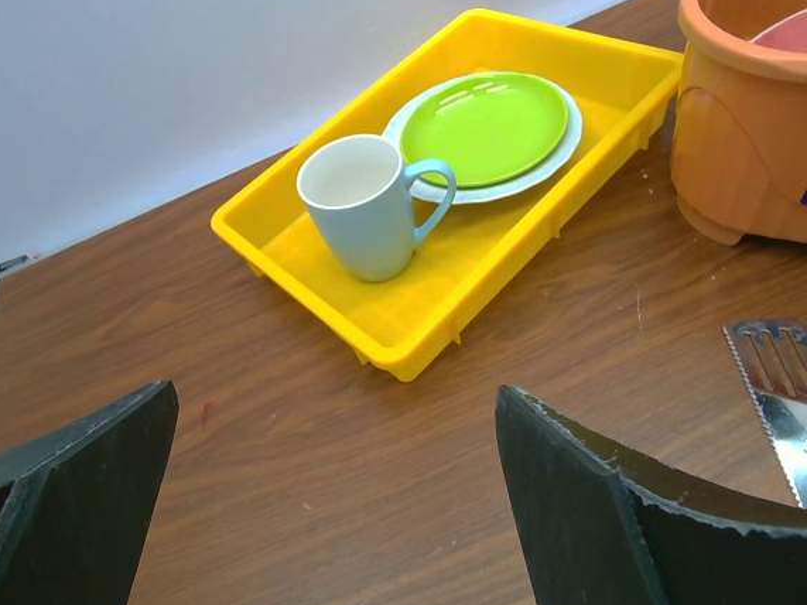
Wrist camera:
Of the two objects the yellow tray at [400, 321] and the lime green plate at [493, 126], the farther one from the fingertips is the lime green plate.
In the camera's frame, moving the lime green plate at [493, 126] to where the pale-blue handle at [426, 166] is takes 3 in to the left, 2 in down and 4 in back.
